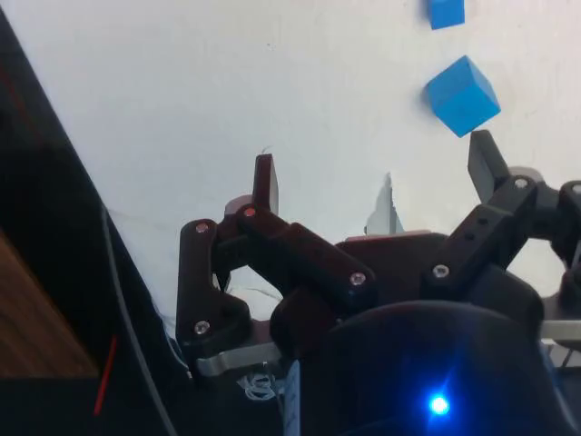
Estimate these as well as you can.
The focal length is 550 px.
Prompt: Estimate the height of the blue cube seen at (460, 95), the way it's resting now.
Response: I'd say 0.051 metres.

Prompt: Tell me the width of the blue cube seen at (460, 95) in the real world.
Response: The blue cube seen at (460, 95): about 0.062 metres.

